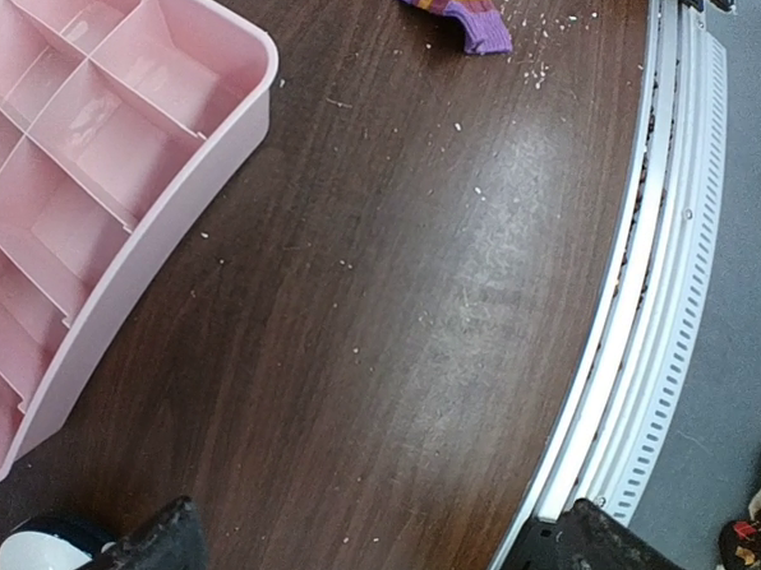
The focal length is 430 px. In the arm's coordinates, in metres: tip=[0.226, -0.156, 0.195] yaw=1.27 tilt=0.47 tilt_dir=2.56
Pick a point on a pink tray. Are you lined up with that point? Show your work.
Pink tray: pixel (141, 131)
Where the gripper would land: (342, 393)
Error right in the picture ≈ -0.147 m
Error up in the picture ≈ 0.180 m
Picture right, in the arm's axes = (cos(yaw), sin(yaw)) = (cos(1.27), sin(1.27)) = (0.296, 0.955)
Picture up, in the arm's axes = (-sin(yaw), cos(yaw)) = (-0.955, 0.296)
Move = error right × picture right + error up × picture up = -0.147 × (0.296, 0.955) + 0.180 × (-0.955, 0.296) = (-0.215, -0.087) m
Target = tip + move = (0.226, -0.156) + (-0.215, -0.087) = (0.011, -0.243) m
Length of the move = √((-0.215)² + (-0.087)²) = 0.232 m
Lined up (within 0.02 m)? 0.232 ≥ 0.02, so no
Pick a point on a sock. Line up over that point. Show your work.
Sock: pixel (470, 7)
Where the gripper would land: (342, 393)
Error right in the picture ≈ 0.096 m
Error up in the picture ≈ 0.301 m
Picture right, in the arm's axes = (cos(yaw), sin(yaw)) = (cos(1.27), sin(1.27)) = (0.296, 0.955)
Picture up, in the arm's axes = (-sin(yaw), cos(yaw)) = (-0.955, 0.296)
Move = error right × picture right + error up × picture up = 0.096 × (0.296, 0.955) + 0.301 × (-0.955, 0.296) = (-0.259, 0.181) m
Target = tip + move = (0.226, -0.156) + (-0.259, 0.181) = (-0.033, 0.025) m
Length of the move = √((-0.259)² + 0.181²) = 0.316 m
Lined up before moving (within 0.02 m)? 0.316 ≥ 0.02, so no
